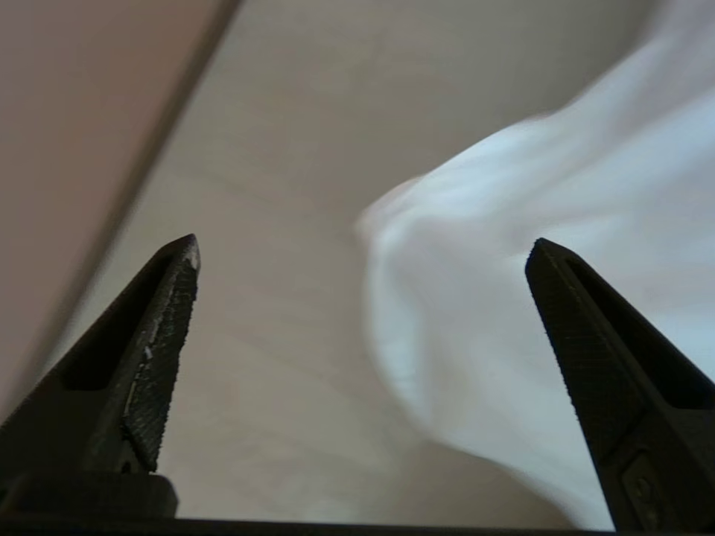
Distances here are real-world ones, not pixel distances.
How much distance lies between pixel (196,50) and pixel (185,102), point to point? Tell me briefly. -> Straight-line distance, pixel (196,50) to pixel (185,102): 9.3 centimetres.
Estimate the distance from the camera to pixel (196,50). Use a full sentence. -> Relative to the camera, pixel (196,50) sits at a depth of 81.2 centimetres.
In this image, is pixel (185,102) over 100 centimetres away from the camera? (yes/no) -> No
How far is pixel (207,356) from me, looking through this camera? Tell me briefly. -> Measured from the camera, pixel (207,356) is 72.2 centimetres away.
